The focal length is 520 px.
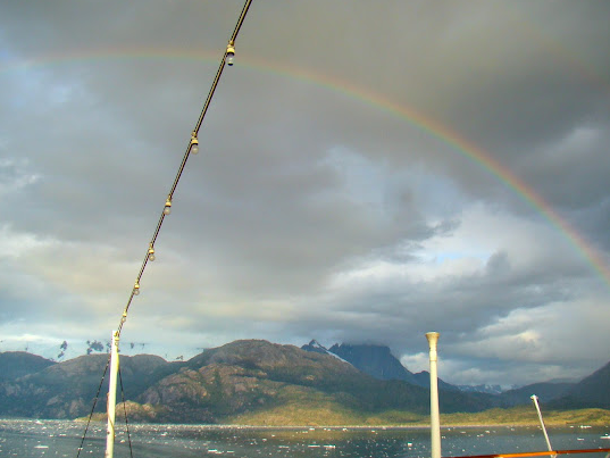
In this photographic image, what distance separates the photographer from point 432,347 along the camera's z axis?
8644 millimetres

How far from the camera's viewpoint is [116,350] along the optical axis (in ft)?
39.7

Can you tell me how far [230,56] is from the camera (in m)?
8.14

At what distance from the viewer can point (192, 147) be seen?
11.1 m

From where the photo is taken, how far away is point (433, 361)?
28.2 feet
